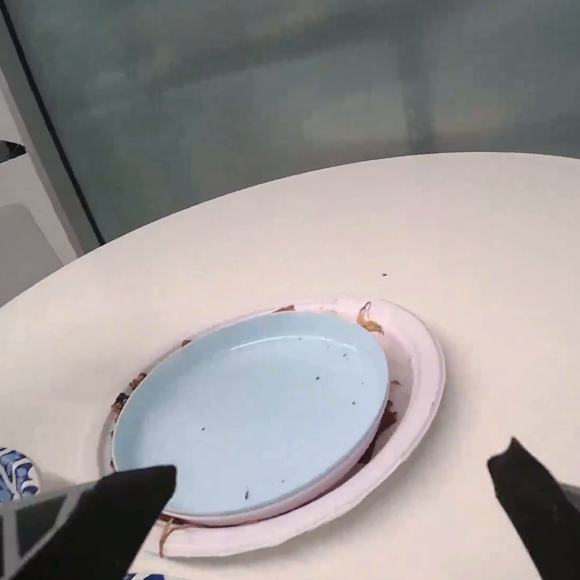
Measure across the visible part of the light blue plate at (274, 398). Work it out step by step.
Physical size ≈ 18.2 cm
Edge pixels: (116, 468), (387, 363)
Apparent size = √((387 − 116)² + (468 − 363)²) = 291 px
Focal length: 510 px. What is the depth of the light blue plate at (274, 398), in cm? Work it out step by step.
Distance = focal length × physical size ÷ apparent size = 510 × 18.2 ÷ 291 = 31.9 cm
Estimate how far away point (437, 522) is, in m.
0.261
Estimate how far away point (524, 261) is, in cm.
46.3
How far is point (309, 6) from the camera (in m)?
0.833
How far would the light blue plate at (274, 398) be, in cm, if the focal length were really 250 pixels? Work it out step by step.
Distance = focal length × physical size ÷ apparent size = 250 × 18.2 ÷ 291 = 15.6 cm
